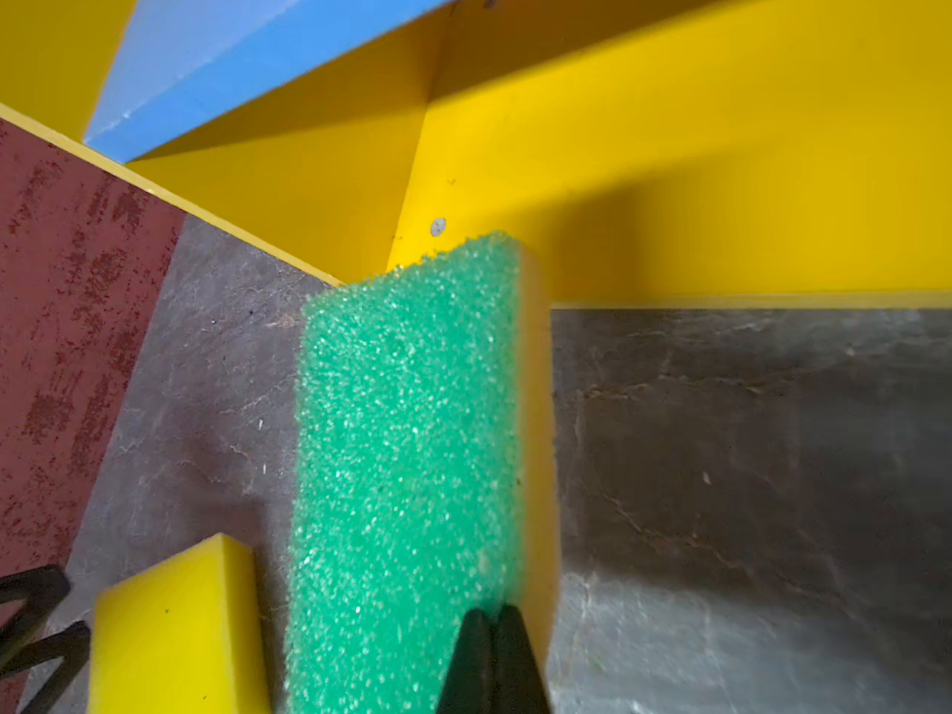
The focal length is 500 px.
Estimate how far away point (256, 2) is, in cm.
9.8
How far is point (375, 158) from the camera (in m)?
0.253
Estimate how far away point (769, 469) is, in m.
0.150
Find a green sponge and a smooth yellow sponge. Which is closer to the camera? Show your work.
Green sponge: pixel (425, 507), depth ≈ 10.4 cm
Smooth yellow sponge: pixel (178, 699), depth ≈ 22.6 cm
Depths: 10.4 < 22.6
Closer: green sponge
